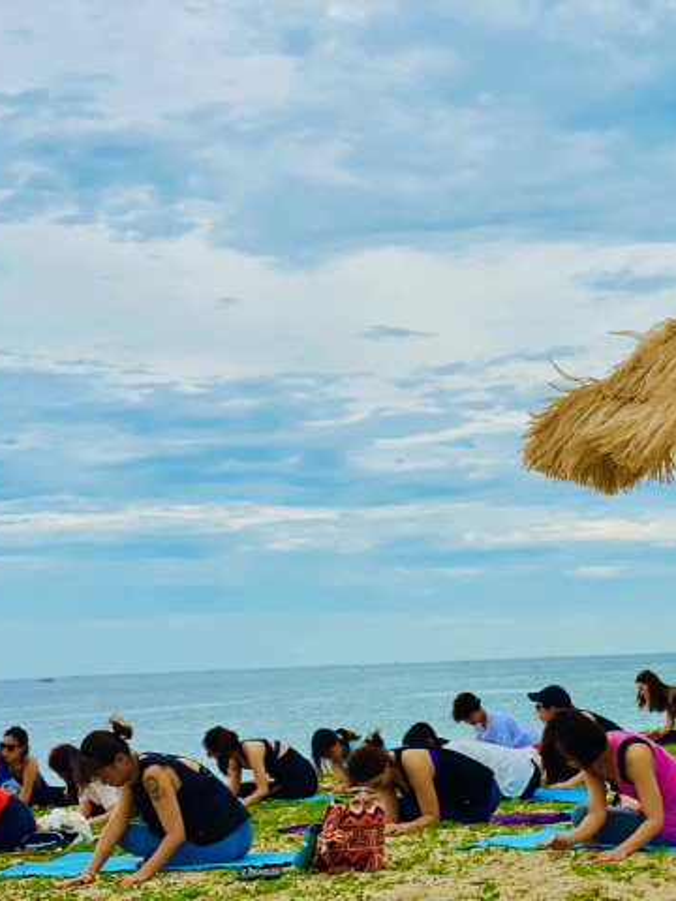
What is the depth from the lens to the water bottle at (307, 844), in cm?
691.8
